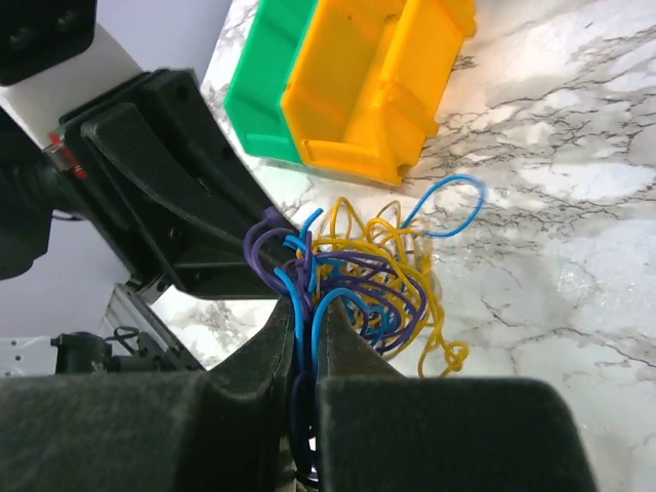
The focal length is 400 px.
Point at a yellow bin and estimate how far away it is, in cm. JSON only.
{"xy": [385, 82], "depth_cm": 28.2}
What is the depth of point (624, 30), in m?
0.255
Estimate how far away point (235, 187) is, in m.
0.183
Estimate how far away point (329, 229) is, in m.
0.399
